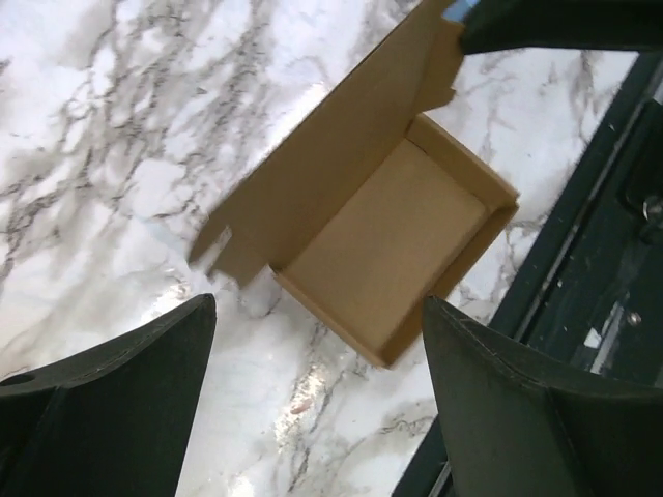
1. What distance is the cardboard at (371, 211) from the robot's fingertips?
The fingertips are 161 mm from the cardboard.
